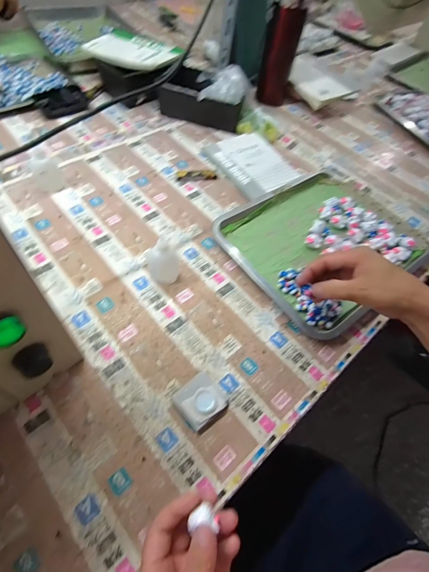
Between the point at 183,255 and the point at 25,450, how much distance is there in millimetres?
315

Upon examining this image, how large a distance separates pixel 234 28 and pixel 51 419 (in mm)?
766

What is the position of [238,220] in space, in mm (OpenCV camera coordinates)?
(41, -115, 539)

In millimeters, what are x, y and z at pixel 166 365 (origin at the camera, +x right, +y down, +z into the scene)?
(-61, 100, 385)

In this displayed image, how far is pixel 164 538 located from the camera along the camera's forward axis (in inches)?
10.24

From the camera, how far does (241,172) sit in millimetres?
607

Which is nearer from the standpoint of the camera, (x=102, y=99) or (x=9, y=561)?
(x=9, y=561)

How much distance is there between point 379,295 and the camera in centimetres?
34.1

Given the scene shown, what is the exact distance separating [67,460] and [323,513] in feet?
1.16

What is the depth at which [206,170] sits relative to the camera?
0.58 m

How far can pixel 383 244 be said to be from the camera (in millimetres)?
522

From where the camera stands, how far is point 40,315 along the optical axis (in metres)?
0.27

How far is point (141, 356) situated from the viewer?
0.39 meters

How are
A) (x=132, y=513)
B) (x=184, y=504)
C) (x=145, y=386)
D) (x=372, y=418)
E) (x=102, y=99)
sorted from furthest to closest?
(x=372, y=418) > (x=102, y=99) > (x=145, y=386) > (x=132, y=513) > (x=184, y=504)

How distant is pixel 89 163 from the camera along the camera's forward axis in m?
0.58

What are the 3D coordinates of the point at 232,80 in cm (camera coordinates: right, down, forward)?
(3.8, -42.9, 63.8)

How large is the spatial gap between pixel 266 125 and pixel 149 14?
712mm

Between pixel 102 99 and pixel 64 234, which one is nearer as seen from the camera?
pixel 64 234

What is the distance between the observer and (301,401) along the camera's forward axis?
0.38 metres

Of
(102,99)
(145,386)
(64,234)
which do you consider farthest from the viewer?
(102,99)

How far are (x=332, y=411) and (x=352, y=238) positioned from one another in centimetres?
70.6

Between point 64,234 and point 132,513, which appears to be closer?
point 132,513

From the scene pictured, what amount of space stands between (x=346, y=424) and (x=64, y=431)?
36.61 inches
